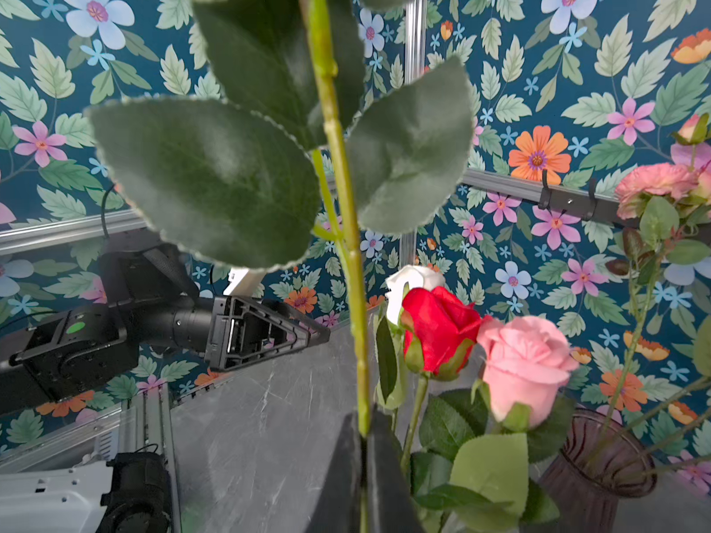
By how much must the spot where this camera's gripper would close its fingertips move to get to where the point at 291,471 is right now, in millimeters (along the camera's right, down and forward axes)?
(-118, 301, 457)

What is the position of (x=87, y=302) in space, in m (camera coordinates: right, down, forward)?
(-0.523, 0.064, 0.582)

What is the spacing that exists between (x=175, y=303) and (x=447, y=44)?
2.393ft

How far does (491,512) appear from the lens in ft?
0.584

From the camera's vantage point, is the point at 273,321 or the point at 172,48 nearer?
the point at 273,321

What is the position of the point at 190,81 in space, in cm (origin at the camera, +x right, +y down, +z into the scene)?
(-30.4, -32.0, 54.2)

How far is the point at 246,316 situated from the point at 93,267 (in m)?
0.489

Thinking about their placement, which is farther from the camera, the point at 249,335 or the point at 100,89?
the point at 100,89

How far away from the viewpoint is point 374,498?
0.062 meters

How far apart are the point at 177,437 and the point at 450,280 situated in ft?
2.458

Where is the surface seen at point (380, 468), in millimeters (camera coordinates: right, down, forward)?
(6, 43, 69)

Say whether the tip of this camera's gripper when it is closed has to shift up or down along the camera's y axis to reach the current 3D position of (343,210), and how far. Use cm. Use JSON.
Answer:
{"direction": "up", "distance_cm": 6.1}

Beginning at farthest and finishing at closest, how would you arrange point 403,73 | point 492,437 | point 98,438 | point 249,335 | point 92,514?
point 403,73
point 98,438
point 92,514
point 249,335
point 492,437

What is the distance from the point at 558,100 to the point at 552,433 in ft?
1.776

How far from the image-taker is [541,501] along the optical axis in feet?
0.581

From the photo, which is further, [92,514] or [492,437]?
[92,514]

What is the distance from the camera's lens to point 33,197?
487 millimetres

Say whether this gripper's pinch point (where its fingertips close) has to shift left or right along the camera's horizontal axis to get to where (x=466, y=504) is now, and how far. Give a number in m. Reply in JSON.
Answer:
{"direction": "right", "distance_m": 0.065}

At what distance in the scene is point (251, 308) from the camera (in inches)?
11.29

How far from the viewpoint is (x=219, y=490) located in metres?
0.533

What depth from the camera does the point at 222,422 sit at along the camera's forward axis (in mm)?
645

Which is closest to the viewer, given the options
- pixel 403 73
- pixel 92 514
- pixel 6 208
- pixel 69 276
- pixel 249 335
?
pixel 249 335

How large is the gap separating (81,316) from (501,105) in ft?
2.429

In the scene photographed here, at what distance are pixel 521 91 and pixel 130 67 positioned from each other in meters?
0.700

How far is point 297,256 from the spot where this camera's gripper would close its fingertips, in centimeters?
5.8

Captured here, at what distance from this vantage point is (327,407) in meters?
0.663

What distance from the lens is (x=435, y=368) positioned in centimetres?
19.7
